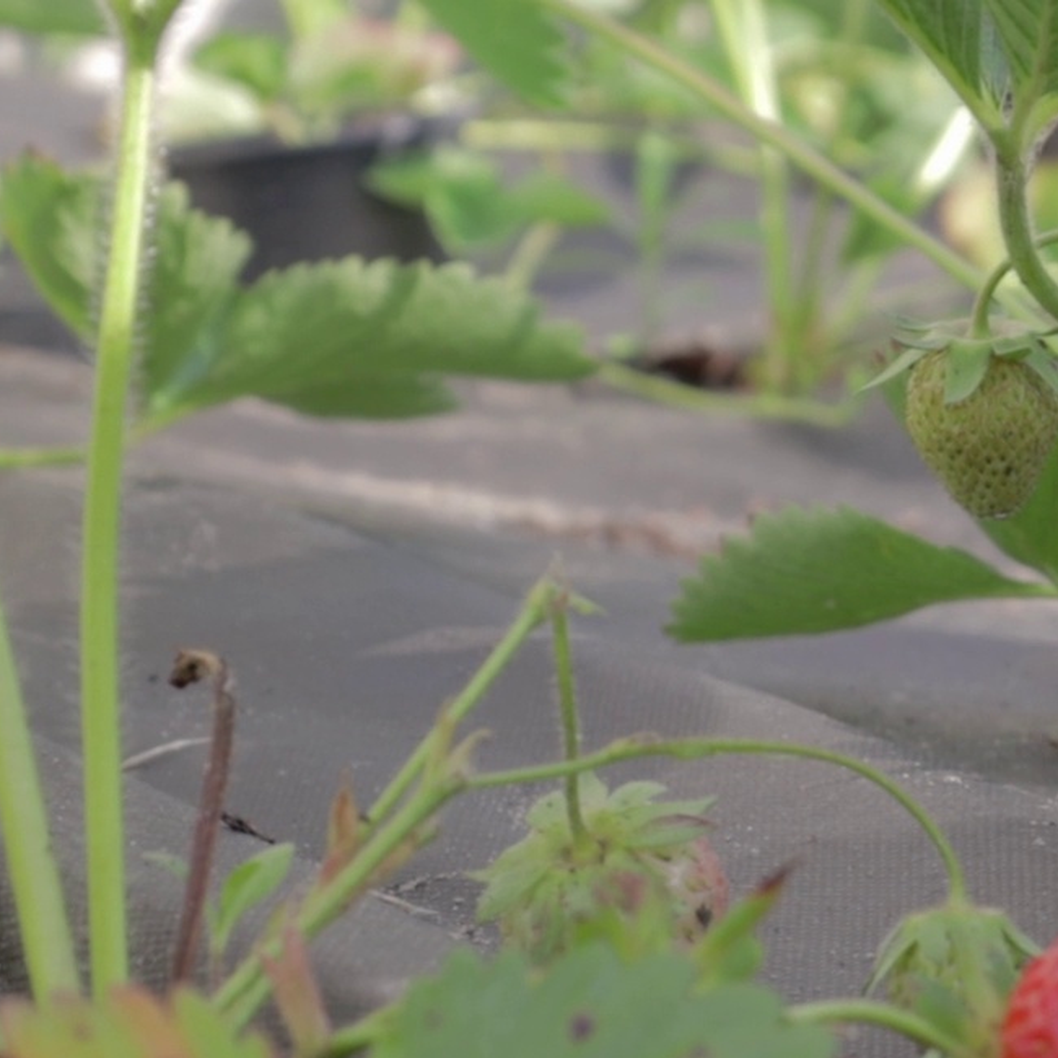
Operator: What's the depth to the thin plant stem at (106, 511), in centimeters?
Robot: 31.6 centimeters
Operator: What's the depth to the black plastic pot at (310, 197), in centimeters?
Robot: 88.0 centimeters
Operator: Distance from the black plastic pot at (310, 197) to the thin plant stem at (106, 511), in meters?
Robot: 0.581 meters
